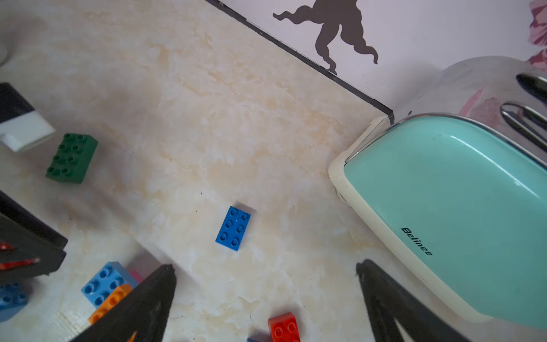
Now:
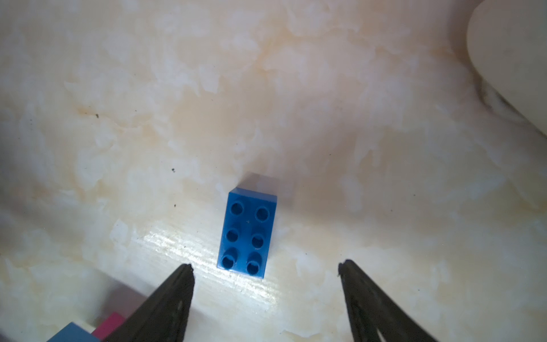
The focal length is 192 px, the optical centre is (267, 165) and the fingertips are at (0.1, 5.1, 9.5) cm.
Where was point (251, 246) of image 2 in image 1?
[235, 232]
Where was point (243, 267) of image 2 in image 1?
[229, 241]
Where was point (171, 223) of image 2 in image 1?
[191, 220]
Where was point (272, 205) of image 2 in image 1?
[249, 215]
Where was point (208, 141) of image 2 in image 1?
[223, 184]
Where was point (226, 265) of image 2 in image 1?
[221, 239]
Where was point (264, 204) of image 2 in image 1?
[245, 213]
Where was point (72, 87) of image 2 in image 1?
[163, 144]
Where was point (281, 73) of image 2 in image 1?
[261, 164]
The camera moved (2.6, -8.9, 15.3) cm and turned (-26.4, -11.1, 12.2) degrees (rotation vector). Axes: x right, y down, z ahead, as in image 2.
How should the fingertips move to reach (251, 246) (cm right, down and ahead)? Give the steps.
Match in image 1: (235, 232)
Lens distortion: small
Without the rotation = (235, 232) rotated by (26.4, 11.1, -12.2) degrees = (278, 142)
Shift in y = 142 − 246 = -104 px
Pixels from centre = 142 − 165 = -23 px
Depth = (focal length × move down − pixels from centre × move ahead) / shift = (192 × (-8.9) − (-23) × 15.3) / (-104) = (-1708.8 − (-351.9)) / (-104) = -1356.9 / (-104) = 13.0 cm
Right of the camera ≈ -1.1 cm
Down from the camera ≈ 5.1 cm
Offset = (right, down, depth) − fingertips = (-1.1, 5.1, 13.0) − (0.1, 5.1, 9.5) = (-1.2, 0.0, 3.5) cm
Is that point where the fingertips would close? no
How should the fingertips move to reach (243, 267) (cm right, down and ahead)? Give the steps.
Match in image 1: (229, 241)
Lens distortion: small
Without the rotation = (229, 241) rotated by (26.4, 11.1, -12.2) degrees = (275, 151)
Shift in y = 151 − 267 = -116 px
Pixels from centre = 151 − 165 = -14 px
Depth = (focal length × move down − pixels from centre × move ahead) / shift = (192 × (-8.9) − (-14) × 15.3) / (-116) = (-1708.8 − (-214.2)) / (-116) = -1494.6 / (-116) = 12.9 cm
Right of the camera ≈ -1.6 cm
Down from the camera ≈ 6.4 cm
Offset = (right, down, depth) − fingertips = (-1.6, 6.4, 12.9) − (0.1, 5.1, 9.5) = (-1.7, 1.3, 3.4) cm
Is that point where the fingertips would close? no
